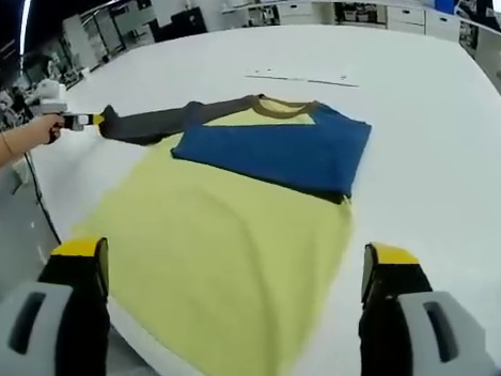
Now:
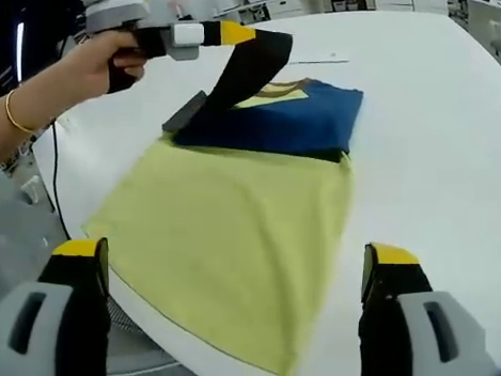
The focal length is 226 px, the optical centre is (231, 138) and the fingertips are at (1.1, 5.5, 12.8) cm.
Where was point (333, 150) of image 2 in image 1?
[335, 192]
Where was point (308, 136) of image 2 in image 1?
[311, 170]
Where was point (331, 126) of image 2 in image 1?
[336, 163]
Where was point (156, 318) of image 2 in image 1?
[144, 337]
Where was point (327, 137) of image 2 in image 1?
[330, 175]
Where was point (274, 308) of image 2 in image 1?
[259, 343]
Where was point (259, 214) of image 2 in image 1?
[253, 248]
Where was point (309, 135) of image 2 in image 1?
[312, 169]
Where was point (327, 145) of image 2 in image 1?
[330, 185]
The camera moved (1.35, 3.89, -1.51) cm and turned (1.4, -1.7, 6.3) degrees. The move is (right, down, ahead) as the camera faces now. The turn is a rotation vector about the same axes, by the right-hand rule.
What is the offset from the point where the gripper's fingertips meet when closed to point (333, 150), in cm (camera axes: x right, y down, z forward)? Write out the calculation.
In image 1: (335, 192)
Lens distortion: too large to triangulate
Depth by eye ≈ 25.2 cm
Right of the camera ≈ 12.3 cm
Down from the camera ≈ 1.4 cm
Offset = (right, down, depth) − fingertips = (12.3, 1.4, 25.2) − (1.1, 5.5, 12.8) = (11.2, -4.1, 12.4) cm
If I closed now, would that point be between the fingertips? no
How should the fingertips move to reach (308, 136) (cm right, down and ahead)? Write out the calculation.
In image 1: (311, 170)
Lens distortion: small
Without the rotation = (311, 170) rotated by (-1.4, 1.7, -6.3) degrees = (322, 167)
Shift in y = 167 − 136 = 31 px
Pixels from centre = 167 − 138 = 29 px
Depth = (focal length × move down − pixels from centre × move ahead) ÷ shift = (226 × 3.89 − 29 × (-1.51)) ÷ 31 = (879.14 − (-43.79)) ÷ 31 = 922.93 ÷ 31 = 29.8 cm
Right of the camera ≈ 10.5 cm
Down from the camera ≈ -0.4 cm
Offset = (right, down, depth) − fingertips = (10.5, -0.4, 29.8) − (1.1, 5.5, 12.8) = (9.4, -5.9, 17.0) cm
If I closed now, would that point be between the fingertips? no
